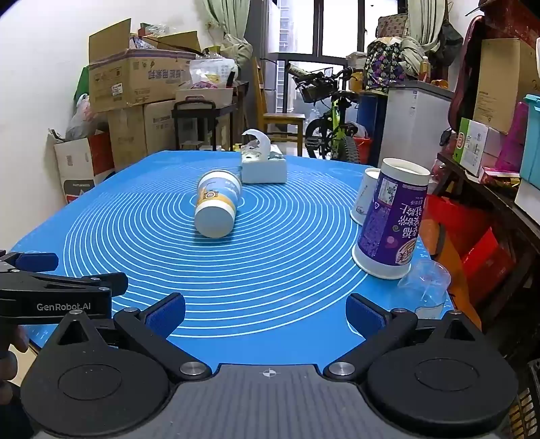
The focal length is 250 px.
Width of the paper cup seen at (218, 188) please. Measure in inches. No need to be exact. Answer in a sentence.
The width of the paper cup seen at (218, 188) is 2 inches.
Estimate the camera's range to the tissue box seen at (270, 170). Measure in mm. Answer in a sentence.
The tissue box seen at (270, 170) sits 467 millimeters from the camera.
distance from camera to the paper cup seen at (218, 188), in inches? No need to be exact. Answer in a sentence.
The camera sees the paper cup seen at (218, 188) at a depth of 12 inches.
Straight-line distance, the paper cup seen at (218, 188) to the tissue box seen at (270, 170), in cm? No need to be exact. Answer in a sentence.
The paper cup seen at (218, 188) and the tissue box seen at (270, 170) are 18 centimeters apart.
